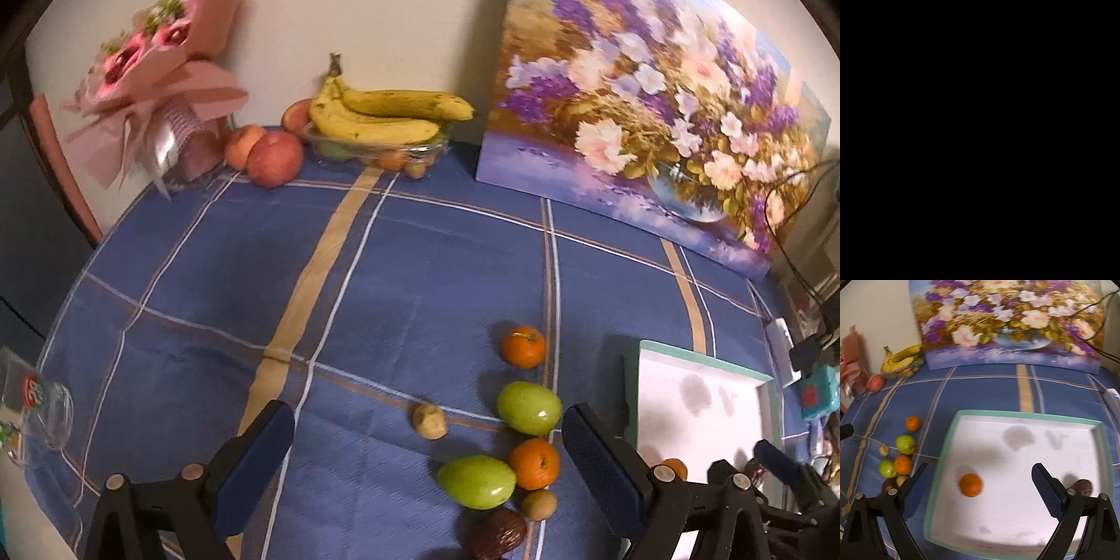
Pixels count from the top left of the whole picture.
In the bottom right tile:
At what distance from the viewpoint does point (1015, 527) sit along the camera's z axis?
14.0 centimetres

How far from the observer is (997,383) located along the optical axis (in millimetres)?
315

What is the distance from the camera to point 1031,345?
31.2 centimetres

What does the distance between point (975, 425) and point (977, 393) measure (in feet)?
0.286

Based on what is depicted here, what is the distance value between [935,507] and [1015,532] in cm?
12.7

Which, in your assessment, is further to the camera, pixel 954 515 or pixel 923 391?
pixel 923 391

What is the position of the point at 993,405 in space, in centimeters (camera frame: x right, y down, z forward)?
(2.8, -3.0, 27.3)

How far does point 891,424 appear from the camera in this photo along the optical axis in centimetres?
29.9

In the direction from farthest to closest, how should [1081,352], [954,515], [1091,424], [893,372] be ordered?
[893,372]
[1081,352]
[1091,424]
[954,515]

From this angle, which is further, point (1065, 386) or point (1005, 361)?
point (1005, 361)

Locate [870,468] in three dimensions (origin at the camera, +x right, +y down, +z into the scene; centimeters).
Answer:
(-27.6, 11.6, 23.0)

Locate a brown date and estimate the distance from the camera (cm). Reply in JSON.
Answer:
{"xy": [1083, 487], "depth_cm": 12.7}

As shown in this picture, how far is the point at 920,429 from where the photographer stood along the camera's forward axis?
0.891 feet

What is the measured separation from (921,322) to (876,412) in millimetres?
328

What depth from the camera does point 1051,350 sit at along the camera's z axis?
30.5cm

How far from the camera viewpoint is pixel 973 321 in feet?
0.969

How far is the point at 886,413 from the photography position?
329 mm

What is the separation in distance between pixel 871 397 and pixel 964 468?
1.772ft
